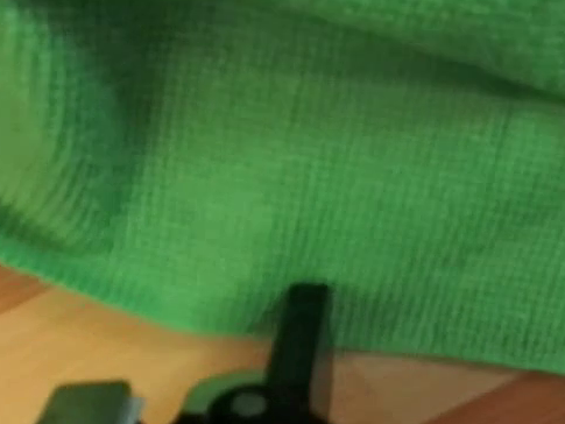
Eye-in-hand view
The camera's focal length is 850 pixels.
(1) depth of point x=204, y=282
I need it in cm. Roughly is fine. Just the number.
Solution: 15
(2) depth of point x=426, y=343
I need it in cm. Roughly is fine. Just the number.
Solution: 15
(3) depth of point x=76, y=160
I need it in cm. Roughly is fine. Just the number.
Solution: 14
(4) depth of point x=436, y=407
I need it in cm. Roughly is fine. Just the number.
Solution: 16
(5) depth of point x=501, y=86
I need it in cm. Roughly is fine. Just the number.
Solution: 14
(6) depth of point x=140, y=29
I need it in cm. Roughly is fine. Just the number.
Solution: 14
